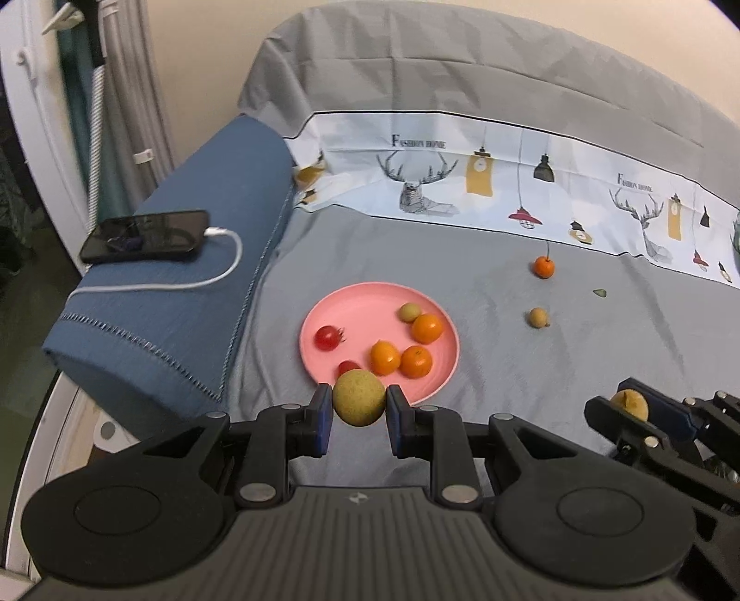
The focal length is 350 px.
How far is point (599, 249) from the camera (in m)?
0.604
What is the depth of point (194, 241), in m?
0.327
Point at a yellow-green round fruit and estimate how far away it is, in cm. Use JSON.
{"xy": [360, 398], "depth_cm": 12.8}
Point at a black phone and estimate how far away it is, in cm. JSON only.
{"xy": [146, 236], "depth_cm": 32.4}
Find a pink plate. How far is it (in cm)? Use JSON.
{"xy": [361, 301], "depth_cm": 48.4}
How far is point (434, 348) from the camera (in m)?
0.436
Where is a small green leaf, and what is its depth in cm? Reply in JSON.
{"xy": [600, 292], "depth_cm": 52.0}
